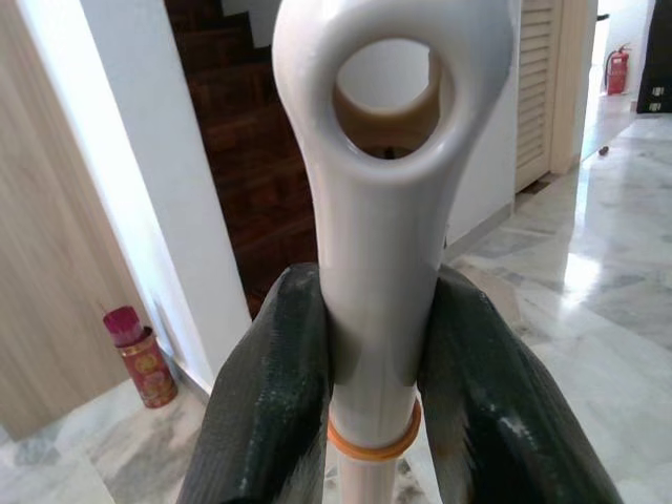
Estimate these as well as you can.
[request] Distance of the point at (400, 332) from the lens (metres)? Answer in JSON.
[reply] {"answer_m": 0.075}
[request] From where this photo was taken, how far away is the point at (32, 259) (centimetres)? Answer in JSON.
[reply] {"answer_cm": 105.3}
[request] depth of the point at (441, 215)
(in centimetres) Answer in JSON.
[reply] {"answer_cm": 6.4}
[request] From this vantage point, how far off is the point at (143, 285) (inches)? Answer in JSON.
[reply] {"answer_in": 44.8}
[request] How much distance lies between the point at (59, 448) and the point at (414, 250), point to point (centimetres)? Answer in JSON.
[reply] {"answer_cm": 135.9}
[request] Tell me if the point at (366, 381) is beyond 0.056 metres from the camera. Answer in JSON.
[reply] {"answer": true}
